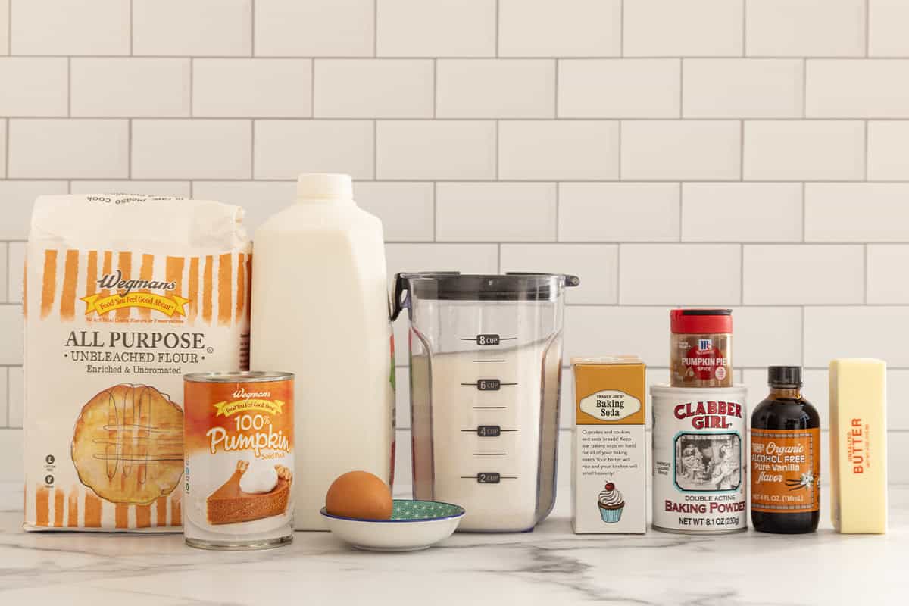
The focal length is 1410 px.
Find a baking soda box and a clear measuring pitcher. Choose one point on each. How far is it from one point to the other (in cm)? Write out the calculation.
Baking soda box: at (609, 445), depth ≈ 96.7 cm
Clear measuring pitcher: at (485, 392), depth ≈ 97.6 cm
Offset across the image ≈ 9.2 cm
Depth offset = 97.6 - 96.7 = 0.9 cm
Total distance = √(offset across the image² + depth offset²) = √(9.2² + 0.9²) = 9.2 cm
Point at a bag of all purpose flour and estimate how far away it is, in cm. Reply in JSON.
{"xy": [123, 350], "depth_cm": 97.5}
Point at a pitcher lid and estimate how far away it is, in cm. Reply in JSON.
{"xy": [479, 286], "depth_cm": 98.2}
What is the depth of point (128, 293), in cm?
97.7
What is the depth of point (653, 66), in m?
1.177
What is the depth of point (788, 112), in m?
1.178
